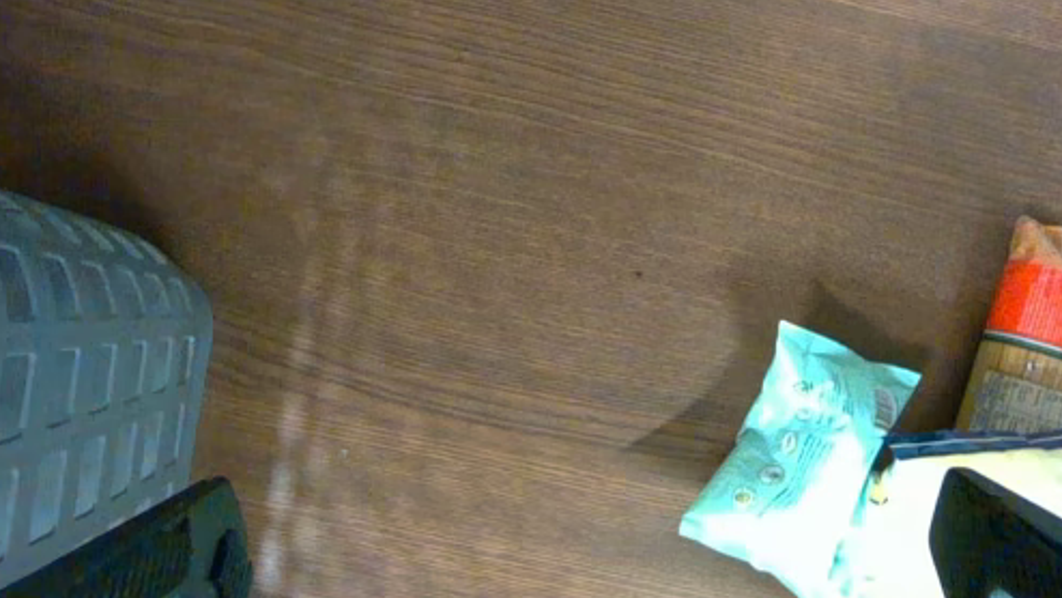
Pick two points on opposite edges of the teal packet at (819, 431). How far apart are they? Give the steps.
Physical size ≈ 11.8 cm
Edge pixels: (764, 571), (852, 351)
Apparent size = √((852 - 764)² + (571 - 351)²) = 237 px
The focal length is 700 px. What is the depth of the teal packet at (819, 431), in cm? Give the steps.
Distance = focal length · physical size / apparent size = 700 · 11.8 / 237 = 34.9 cm
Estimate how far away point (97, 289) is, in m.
0.25
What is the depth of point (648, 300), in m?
0.38
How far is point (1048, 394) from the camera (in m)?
0.35
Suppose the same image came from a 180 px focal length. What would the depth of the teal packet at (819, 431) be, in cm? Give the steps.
Distance = focal length · physical size / apparent size = 180 · 11.8 / 237 = 9.0 cm
